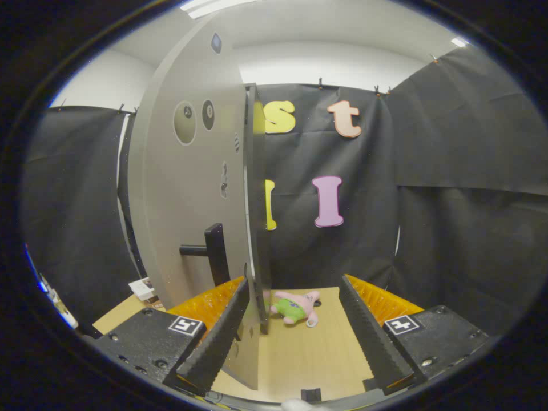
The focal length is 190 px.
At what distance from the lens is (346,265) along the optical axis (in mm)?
1099

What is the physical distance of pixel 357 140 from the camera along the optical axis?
1001 millimetres

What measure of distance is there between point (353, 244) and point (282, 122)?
3.200ft

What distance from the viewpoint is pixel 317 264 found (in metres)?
1.112

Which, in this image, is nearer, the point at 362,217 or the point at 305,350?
the point at 305,350

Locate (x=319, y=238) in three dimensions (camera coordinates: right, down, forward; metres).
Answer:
(0.276, 0.231, 1.089)

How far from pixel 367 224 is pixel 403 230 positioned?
9.75 inches

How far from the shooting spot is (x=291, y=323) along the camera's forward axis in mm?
614

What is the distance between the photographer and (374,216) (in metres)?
1.037

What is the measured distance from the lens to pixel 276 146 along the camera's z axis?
1065 millimetres

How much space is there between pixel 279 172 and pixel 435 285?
45.45 inches

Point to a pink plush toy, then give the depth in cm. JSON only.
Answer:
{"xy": [296, 307], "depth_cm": 66.5}

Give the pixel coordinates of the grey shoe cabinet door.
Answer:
(188, 188)

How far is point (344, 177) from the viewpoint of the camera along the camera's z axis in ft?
3.400

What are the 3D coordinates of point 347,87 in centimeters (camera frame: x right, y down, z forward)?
(47.5, -94.4, 96.8)

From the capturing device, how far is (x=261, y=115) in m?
0.581

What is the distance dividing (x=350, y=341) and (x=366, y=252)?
2.399ft

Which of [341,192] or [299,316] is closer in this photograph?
[299,316]

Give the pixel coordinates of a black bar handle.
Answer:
(213, 252)
